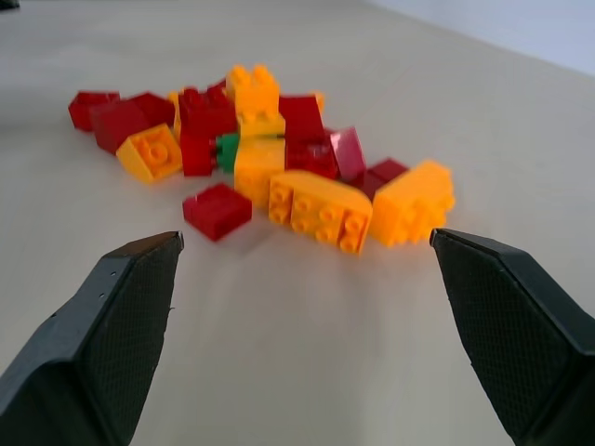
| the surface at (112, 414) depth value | 0.063 m |
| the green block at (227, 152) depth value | 0.237 m |
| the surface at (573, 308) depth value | 0.062 m |
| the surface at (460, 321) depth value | 0.088 m |
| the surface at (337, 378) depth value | 0.154 m |
